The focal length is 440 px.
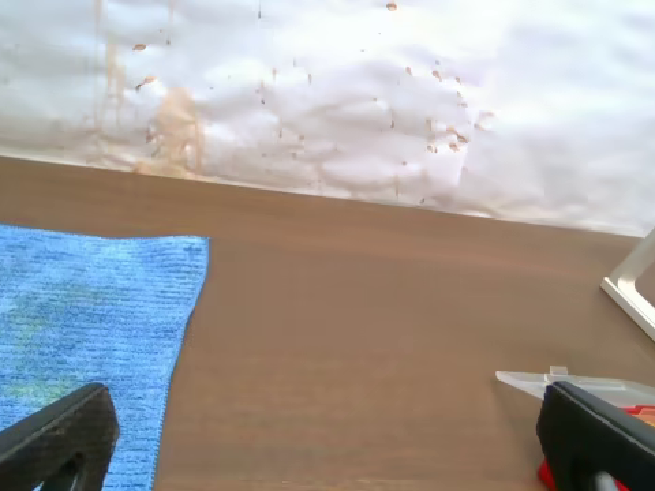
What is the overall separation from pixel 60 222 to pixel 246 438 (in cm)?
31.9

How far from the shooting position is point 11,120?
0.550 m

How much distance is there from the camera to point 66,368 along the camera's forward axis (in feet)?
0.967

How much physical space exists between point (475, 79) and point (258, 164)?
0.306 m

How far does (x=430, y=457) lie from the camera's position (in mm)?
291

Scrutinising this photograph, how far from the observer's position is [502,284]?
506 millimetres

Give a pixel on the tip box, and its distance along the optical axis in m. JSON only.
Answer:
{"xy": [654, 403], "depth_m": 0.365}

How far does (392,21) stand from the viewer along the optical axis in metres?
0.538

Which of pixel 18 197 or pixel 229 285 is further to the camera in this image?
pixel 18 197

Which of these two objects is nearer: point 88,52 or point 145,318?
point 145,318

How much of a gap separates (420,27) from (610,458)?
566 millimetres

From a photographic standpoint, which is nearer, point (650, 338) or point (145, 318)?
point (145, 318)

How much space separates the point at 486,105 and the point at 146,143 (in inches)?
17.90

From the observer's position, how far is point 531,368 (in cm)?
38.6

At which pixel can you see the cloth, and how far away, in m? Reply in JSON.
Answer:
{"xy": [19, 334], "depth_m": 0.313}

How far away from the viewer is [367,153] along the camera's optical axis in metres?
0.611

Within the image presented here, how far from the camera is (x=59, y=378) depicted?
28.7cm

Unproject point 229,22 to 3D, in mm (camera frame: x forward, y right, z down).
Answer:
(522, -116, -265)

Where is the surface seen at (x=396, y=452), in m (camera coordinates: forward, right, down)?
(0.290, 0.045, 0.136)
